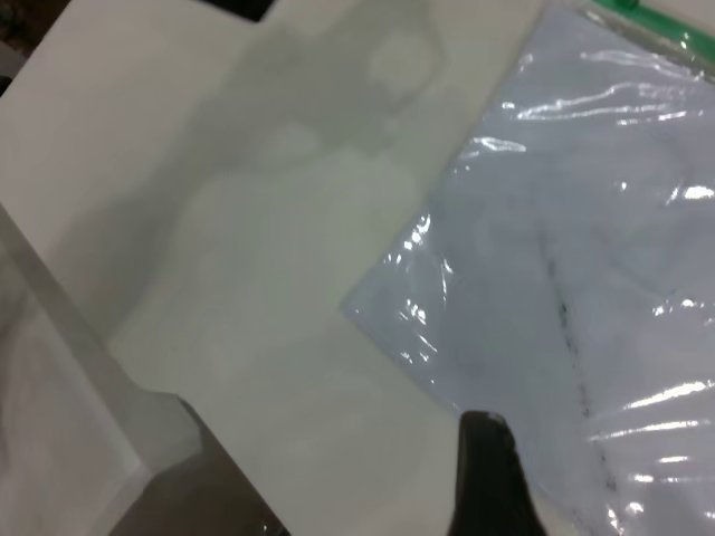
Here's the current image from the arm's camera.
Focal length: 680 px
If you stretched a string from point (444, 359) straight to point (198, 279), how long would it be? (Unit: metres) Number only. 0.20
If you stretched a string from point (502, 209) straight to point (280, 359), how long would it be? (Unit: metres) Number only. 0.16
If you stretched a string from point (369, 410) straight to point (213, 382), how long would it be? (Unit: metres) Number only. 0.12
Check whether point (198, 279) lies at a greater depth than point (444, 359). Yes
